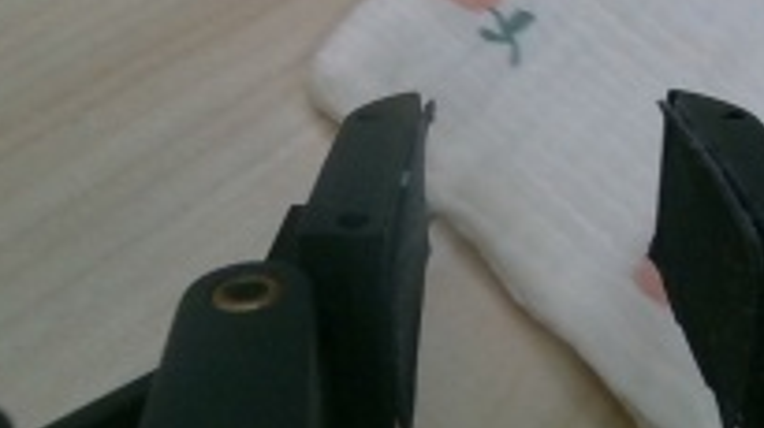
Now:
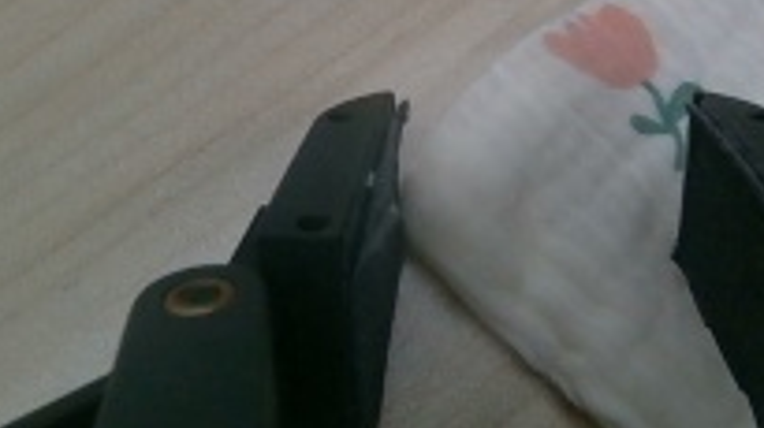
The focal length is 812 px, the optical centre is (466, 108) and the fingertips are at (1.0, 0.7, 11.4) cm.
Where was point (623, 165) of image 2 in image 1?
[473, 60]
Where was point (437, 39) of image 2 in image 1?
out of view
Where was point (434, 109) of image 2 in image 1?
[336, 16]
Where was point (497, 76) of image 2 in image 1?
out of view
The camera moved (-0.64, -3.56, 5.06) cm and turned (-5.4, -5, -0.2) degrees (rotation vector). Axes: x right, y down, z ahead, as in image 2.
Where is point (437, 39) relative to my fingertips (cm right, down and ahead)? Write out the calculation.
Same point in image 1: out of view, so can't triangulate
Estimated depth: about 12.6 cm
Right of the camera = (x - centre x) * depth / focal length = (437 - 466) * 12.6 / 812 = -0.4 cm
Down from the camera = (y - centre y) * depth / focal length = (39 - 108) * 12.6 / 812 = -1.1 cm
From the fingertips = (right, down, depth) - fingertips = (-0.4, -1.1, 12.6) - (1.0, 0.7, 11.4) = (-1.4, -1.8, 1.2) cm
Between the fingers? no
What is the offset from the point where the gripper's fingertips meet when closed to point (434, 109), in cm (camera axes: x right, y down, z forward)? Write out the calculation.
Same point in image 1: (336, 16)
Lens distortion: small
Corrected for the turn = (336, 16) rotated by (5.4, 5, 0.2) degrees = (407, -62)
Parallax in y = -62 - 109 = -171 px
Pixels from centre = -62 - 108 = -170 px
Depth = (focal length * move down - pixels from centre * move ahead) / parallax = (812 * (-3.56) - (-170) * 5.06) / (-171) = (-2890.72 - (-860.2)) / (-171) = -2030.52 / (-171) = 11.9 cm
Right of the camera = (x - centre x) * depth / focal length = (434 - 466) * 11.9 / 812 = -0.5 cm
Down from the camera = (y - centre y) * depth / focal length = (109 - 108) * 11.9 / 812 = 0.0 cm
From the fingertips = (right, down, depth) - fingertips = (-0.5, 0.0, 11.9) - (1.0, 0.7, 11.4) = (-1.5, -0.7, 0.5) cm
Between the fingers? maybe
